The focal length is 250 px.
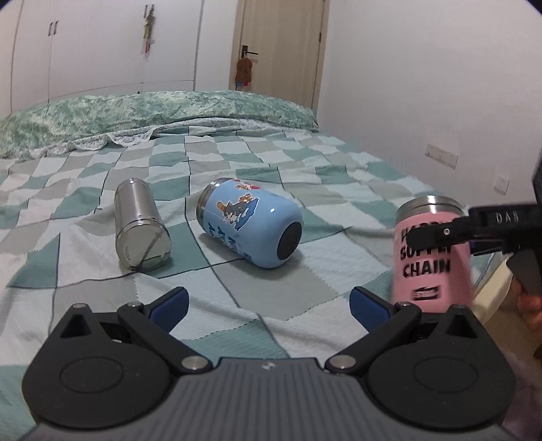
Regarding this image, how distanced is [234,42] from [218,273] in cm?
218.1

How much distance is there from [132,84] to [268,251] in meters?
2.056

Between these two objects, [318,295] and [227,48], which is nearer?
[318,295]

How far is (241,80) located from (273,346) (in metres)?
2.201

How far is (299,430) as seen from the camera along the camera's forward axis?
0.126 feet

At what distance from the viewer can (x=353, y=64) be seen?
1.824m

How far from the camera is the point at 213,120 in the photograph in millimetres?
879

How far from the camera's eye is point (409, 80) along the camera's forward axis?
1.402 metres

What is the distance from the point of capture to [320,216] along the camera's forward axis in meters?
0.412

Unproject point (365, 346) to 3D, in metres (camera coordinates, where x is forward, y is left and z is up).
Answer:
(0.067, -0.028, -0.036)

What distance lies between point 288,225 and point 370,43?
7.145ft

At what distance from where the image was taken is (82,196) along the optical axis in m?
0.384

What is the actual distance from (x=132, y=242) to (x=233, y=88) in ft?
6.893

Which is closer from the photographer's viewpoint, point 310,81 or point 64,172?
point 64,172

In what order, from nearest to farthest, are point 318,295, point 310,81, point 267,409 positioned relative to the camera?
point 267,409 < point 318,295 < point 310,81

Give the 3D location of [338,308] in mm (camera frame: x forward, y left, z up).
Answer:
(236, -68, -81)

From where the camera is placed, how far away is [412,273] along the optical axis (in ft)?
0.584

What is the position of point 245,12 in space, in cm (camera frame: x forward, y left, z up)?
(159.3, 21.3, 183.6)

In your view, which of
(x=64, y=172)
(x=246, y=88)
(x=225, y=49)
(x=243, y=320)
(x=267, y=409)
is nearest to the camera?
(x=267, y=409)

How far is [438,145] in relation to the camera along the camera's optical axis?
1.335 metres

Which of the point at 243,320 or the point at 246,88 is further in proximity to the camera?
the point at 246,88

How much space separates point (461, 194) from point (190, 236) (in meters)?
1.601

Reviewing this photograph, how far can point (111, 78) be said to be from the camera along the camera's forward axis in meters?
1.454
